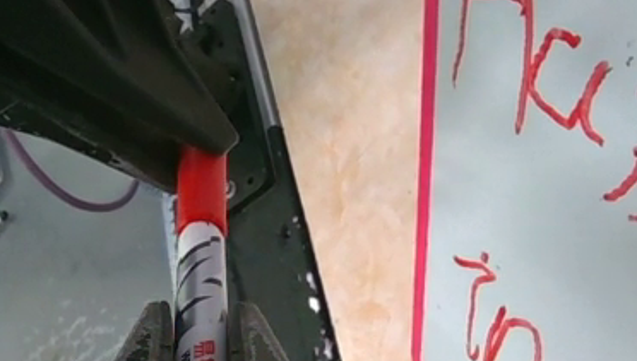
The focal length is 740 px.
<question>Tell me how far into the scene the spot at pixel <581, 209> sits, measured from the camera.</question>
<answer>The spot at pixel <581, 209> sits about 8.6 inches away.</answer>
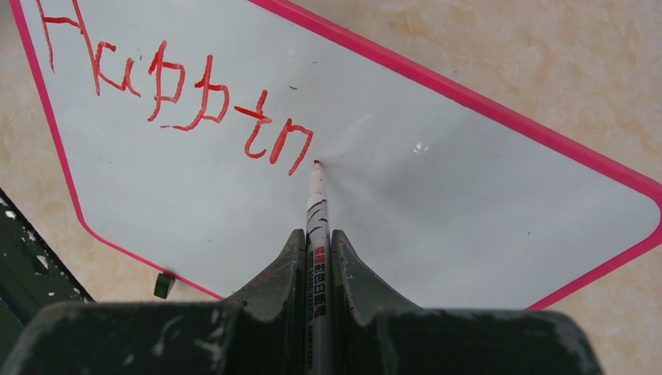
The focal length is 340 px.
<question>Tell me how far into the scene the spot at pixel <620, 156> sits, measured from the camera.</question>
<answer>The spot at pixel <620, 156> sits about 14.4 inches away.</answer>
